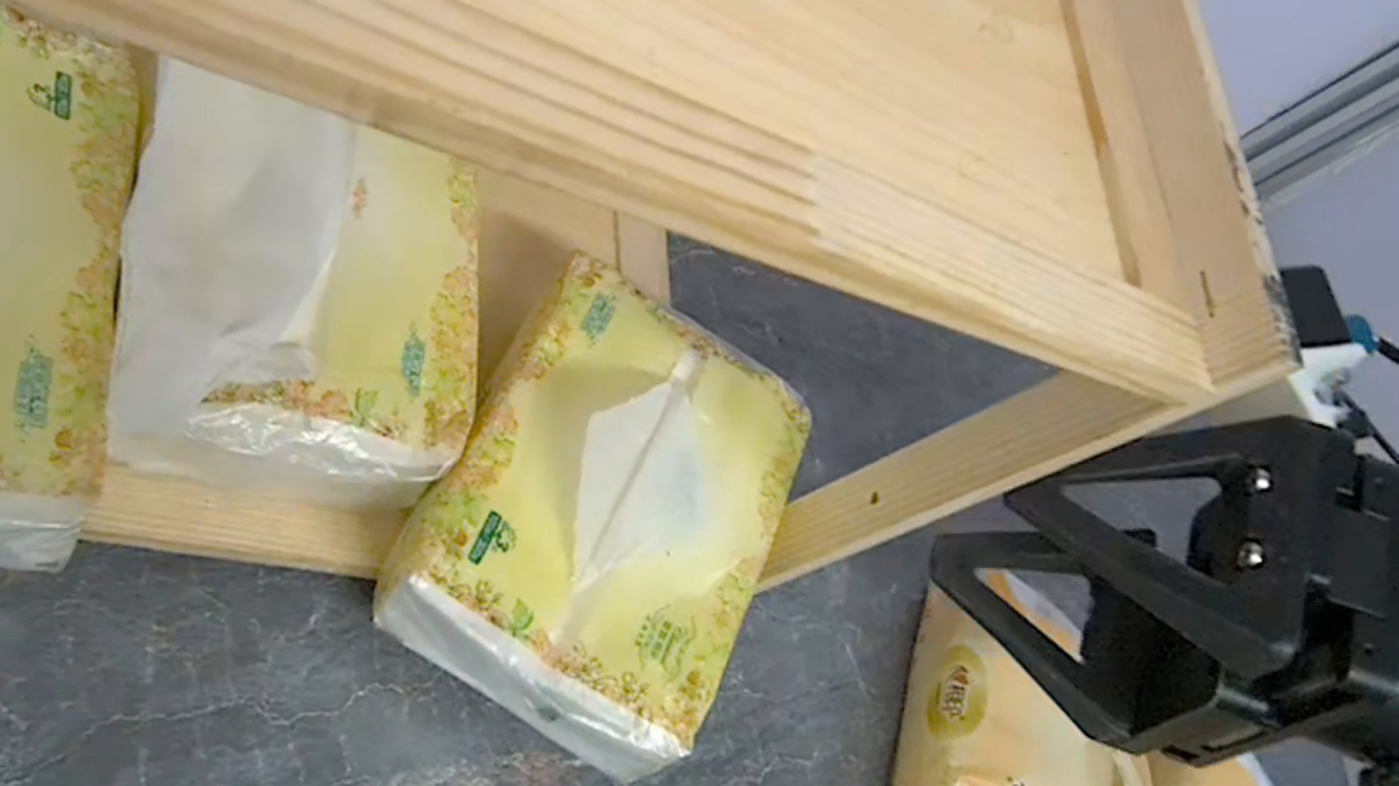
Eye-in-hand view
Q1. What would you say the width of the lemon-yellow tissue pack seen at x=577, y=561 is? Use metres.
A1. approximately 0.096 m

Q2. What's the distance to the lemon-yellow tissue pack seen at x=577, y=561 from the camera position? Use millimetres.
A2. approximately 335 mm

